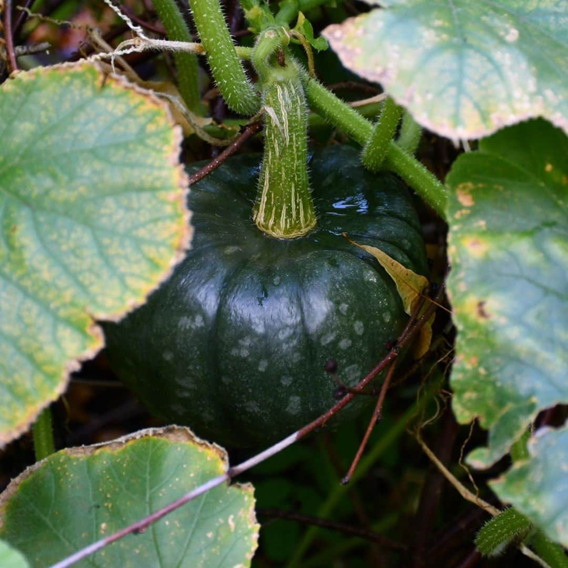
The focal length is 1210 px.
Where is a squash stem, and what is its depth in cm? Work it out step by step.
Location: (285, 158)
Opposite edges: (285, 236), (288, 61)
Size in pixels = sqrt((288 - 285)**2 + (236 - 61)**2) = 175 px
True size ~ 9.4 cm
Depth = focal length * true size / size in pixels = 1210 * 9.4 / 175 = 65.0 cm
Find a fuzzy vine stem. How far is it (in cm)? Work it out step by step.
Location: (366, 133)
Opposite edges: (304, 80), (445, 203)
Size in pixels = sqrt((445 - 304)**2 + (203 - 80)**2) = 187 px
True size ~ 10.2 cm
Depth = focal length * true size / size in pixels = 1210 * 10.2 / 187 = 66.0 cm
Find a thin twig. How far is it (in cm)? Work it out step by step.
Location: (332, 526)
Opposite edges: (257, 509), (405, 547)
Size in pixels = sqrt((405 - 257)**2 + (547 - 509)**2) = 153 px
True size ~ 9.4 cm
Depth = focal length * true size / size in pixels = 1210 * 9.4 / 153 = 74.3 cm
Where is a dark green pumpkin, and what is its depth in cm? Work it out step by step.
Location: (270, 305)
Opposite edges: (154, 412), (402, 184)
Size in pixels = sqrt((402 - 154)**2 + (412 - 184)**2) = 337 px
True size ~ 17.4 cm
Depth = focal length * true size / size in pixels = 1210 * 17.4 / 337 = 62.5 cm
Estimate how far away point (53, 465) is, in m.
0.59
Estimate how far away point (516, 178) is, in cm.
55.1
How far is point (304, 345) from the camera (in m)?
0.61
